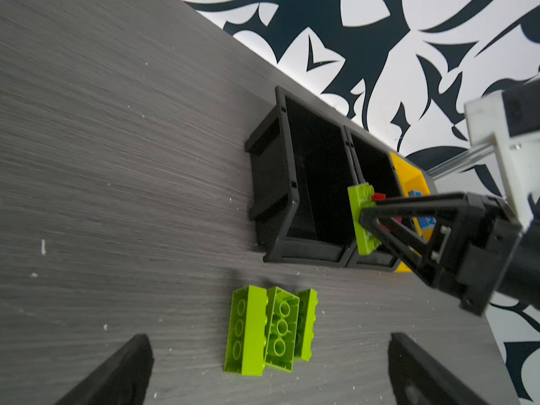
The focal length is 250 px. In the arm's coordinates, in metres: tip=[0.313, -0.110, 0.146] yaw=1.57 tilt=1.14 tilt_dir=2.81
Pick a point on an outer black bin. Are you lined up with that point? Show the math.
Outer black bin: pixel (303, 172)
Where the gripper would land if lowered vertically: (164, 362)
Gap right in the picture ≈ 0.151 m
Gap up in the picture ≈ 0.236 m
Picture right, in the arm's axes = (cos(yaw), sin(yaw)) = (cos(1.57), sin(1.57)) = (0.001, 1.000)
Picture up, in the arm's axes = (-sin(yaw), cos(yaw)) = (-1.000, 0.001)
Move = gap right × picture right + gap up × picture up = 0.151 × (0.001, 1.000) + 0.236 × (-1.000, 0.001) = (-0.236, 0.151) m
Goal = tip + move = (0.313, -0.110) + (-0.236, 0.151) = (0.077, 0.041) m
Distance to move = √((-0.236)² + 0.151²) = 0.280 m
Lined up (within 0.02 m)? 0.280 ≥ 0.02, so no
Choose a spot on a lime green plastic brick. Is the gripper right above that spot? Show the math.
Lime green plastic brick: pixel (242, 358)
Where the gripper would land if lowered vertically: (164, 362)
Gap right in the picture ≈ 0.050 m
Gap up in the picture ≈ 0.003 m
Picture right, in the arm's axes = (cos(yaw), sin(yaw)) = (cos(1.57), sin(1.57)) = (0.001, 1.000)
Picture up, in the arm's axes = (-sin(yaw), cos(yaw)) = (-1.000, 0.001)
Move = gap right × picture right + gap up × picture up = 0.050 × (0.001, 1.000) + 0.003 × (-1.000, 0.001) = (-0.003, 0.050) m
Goal = tip + move = (0.313, -0.110) + (-0.003, 0.050) = (0.310, -0.060) m
Distance to move = √((-0.003)² + 0.050²) = 0.050 m
Lined up (within 0.02 m)? 0.050 ≥ 0.02, so no
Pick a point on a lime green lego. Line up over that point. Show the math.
Lime green lego: pixel (308, 295)
Where the gripper would land if lowered vertically: (164, 362)
Gap right in the picture ≈ 0.125 m
Gap up in the picture ≈ 0.058 m
Picture right, in the arm's axes = (cos(yaw), sin(yaw)) = (cos(1.57), sin(1.57)) = (0.001, 1.000)
Picture up, in the arm's axes = (-sin(yaw), cos(yaw)) = (-1.000, 0.001)
Move = gap right × picture right + gap up × picture up = 0.125 × (0.001, 1.000) + 0.058 × (-1.000, 0.001) = (-0.058, 0.125) m
Goal = tip + move = (0.313, -0.110) + (-0.058, 0.125) = (0.255, 0.015) m
Distance to move = √((-0.058)² + 0.125²) = 0.138 m
Lined up to begin with (within 0.02 m)? 0.138 ≥ 0.02, so no
